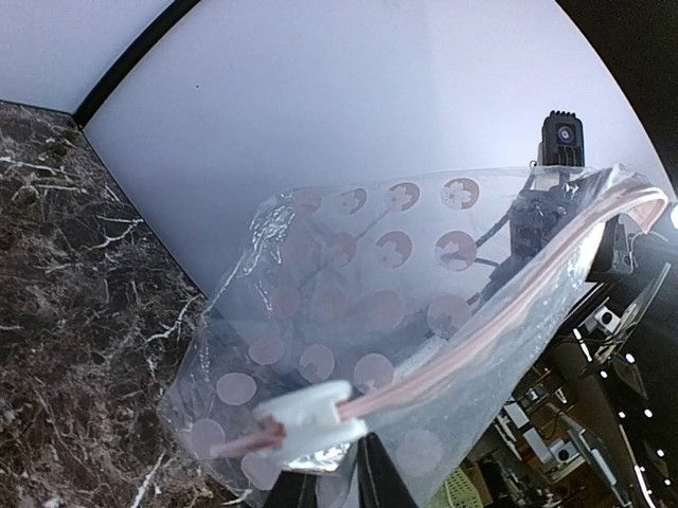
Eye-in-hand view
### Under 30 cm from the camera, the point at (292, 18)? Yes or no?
no

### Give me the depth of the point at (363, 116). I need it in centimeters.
Approximately 61.7 cm.

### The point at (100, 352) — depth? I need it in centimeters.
Roughly 33.7 cm.

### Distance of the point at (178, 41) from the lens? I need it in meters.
It's 0.612 m away.

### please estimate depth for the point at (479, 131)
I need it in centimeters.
Looks like 60.5 cm.

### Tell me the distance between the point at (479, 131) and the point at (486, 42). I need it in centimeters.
18.6 cm or so.

